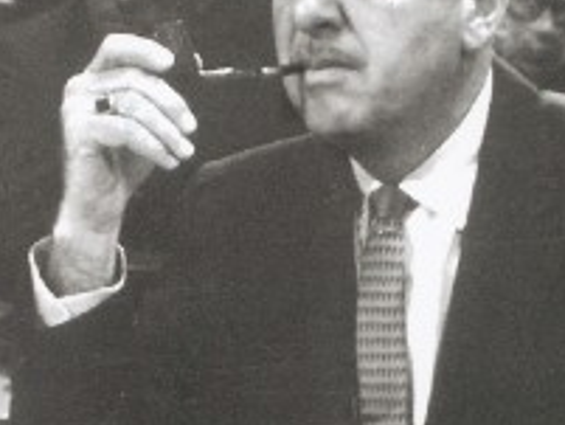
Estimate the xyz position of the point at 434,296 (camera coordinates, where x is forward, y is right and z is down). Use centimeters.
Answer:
(207, 15, 8)

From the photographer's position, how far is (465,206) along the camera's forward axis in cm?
207

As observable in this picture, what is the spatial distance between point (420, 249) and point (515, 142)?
0.46 feet

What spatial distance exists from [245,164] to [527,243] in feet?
1.07

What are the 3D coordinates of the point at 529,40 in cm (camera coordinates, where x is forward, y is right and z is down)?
(331, 38, -27)

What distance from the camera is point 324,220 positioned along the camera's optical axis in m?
2.10

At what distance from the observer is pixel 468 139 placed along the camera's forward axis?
211 centimetres

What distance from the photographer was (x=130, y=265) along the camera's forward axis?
2.12m

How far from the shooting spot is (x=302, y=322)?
206 cm

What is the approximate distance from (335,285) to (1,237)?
151 cm

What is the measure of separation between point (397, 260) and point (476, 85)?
8.0 inches

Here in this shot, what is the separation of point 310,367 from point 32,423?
280mm

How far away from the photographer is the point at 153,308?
2.14 meters

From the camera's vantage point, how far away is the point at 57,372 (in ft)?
6.25

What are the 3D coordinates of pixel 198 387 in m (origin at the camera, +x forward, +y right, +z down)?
(2.09, -0.08, 0.17)

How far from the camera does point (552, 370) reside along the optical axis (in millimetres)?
1994

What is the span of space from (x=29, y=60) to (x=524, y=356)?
1.67m

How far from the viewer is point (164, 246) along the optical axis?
7.30ft
